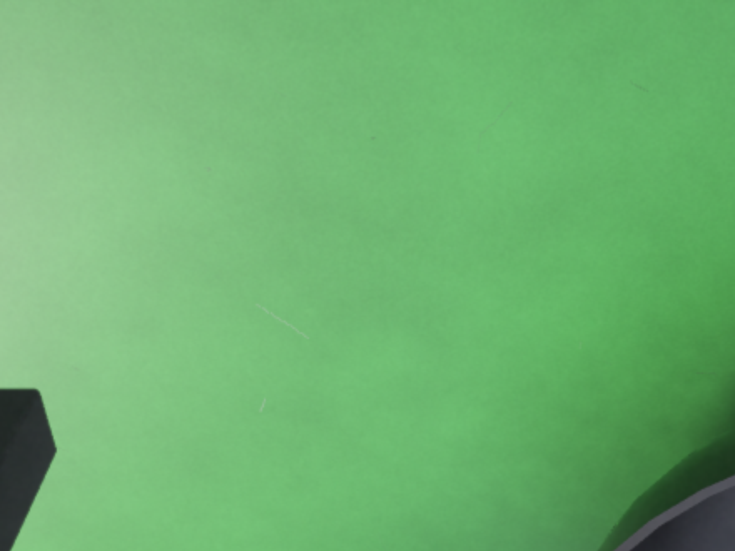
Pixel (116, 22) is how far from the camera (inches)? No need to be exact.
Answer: 8 in
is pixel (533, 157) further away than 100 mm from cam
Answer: yes
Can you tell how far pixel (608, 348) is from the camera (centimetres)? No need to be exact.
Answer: 24 cm
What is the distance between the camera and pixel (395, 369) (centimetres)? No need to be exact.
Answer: 26 cm
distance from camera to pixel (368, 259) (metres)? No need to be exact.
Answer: 0.23 m
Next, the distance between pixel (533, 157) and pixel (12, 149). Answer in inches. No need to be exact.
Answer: 4 in
